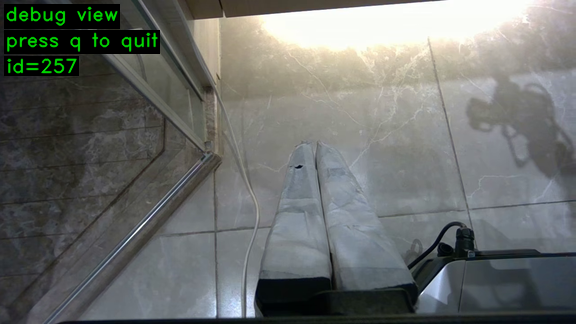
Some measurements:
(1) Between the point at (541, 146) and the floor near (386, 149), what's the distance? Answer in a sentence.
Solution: The distance separating the point at (541, 146) and the floor near (386, 149) is roughly 0.375 m.
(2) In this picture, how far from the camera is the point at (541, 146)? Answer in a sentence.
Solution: The estimated depth of the point at (541, 146) from the camera is 0.688 m.
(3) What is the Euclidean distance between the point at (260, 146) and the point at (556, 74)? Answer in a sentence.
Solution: Going straight from the point at (260, 146) to the point at (556, 74) covers 0.782 m.
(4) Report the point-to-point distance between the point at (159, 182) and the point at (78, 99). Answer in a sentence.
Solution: The segment joining the point at (159, 182) and the point at (78, 99) has a length of 0.309 m.
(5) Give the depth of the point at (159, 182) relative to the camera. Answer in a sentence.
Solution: Relative to the camera, the point at (159, 182) sits at a depth of 0.637 m.
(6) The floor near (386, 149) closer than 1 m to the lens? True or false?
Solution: true
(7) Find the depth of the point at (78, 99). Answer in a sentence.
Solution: The distance from the camera to the point at (78, 99) is 0.704 m.
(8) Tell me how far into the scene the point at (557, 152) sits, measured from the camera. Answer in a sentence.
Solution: Seen from the camera, the point at (557, 152) lies at a depth of 0.683 m.
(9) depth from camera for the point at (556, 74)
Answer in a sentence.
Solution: The point at (556, 74) lies at roughly 0.732 m from the camera.
